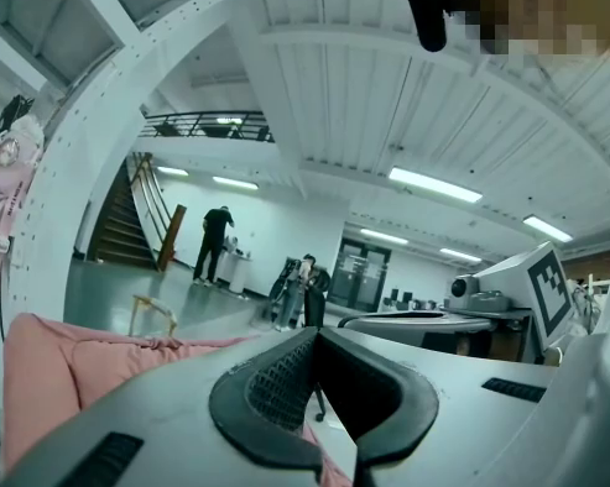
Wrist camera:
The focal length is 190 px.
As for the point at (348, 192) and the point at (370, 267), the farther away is the point at (370, 267).
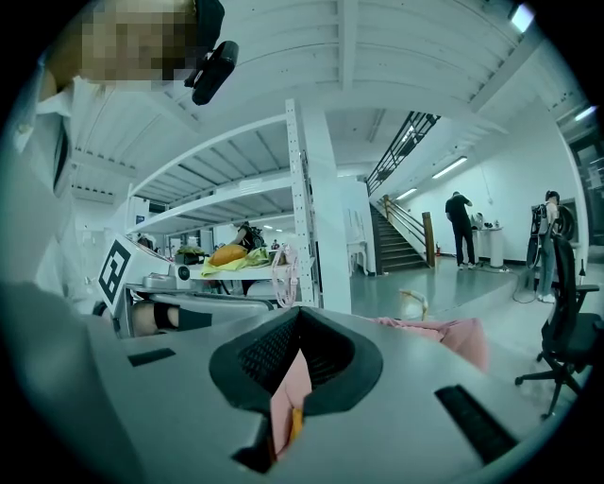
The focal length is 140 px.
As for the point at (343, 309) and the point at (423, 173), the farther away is the point at (423, 173).
